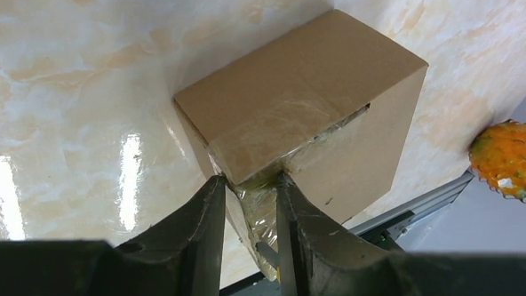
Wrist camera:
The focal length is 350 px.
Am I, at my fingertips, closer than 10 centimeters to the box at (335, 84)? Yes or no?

Yes

